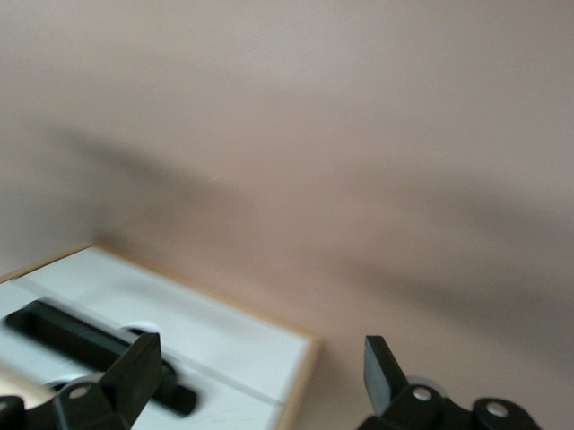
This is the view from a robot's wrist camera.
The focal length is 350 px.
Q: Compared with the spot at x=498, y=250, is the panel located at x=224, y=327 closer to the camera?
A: no
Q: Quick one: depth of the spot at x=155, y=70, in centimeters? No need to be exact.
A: Along the camera's viewing axis, the spot at x=155, y=70 is 38 cm out.
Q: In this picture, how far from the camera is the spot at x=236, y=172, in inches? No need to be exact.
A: The distance between the lens and the spot at x=236, y=172 is 15 in.
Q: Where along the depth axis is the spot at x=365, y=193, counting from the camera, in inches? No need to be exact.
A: Seen from the camera, the spot at x=365, y=193 lies at a depth of 14 in.
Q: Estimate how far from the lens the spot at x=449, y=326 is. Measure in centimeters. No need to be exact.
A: The camera sees the spot at x=449, y=326 at a depth of 36 cm.
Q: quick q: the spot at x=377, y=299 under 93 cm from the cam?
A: yes
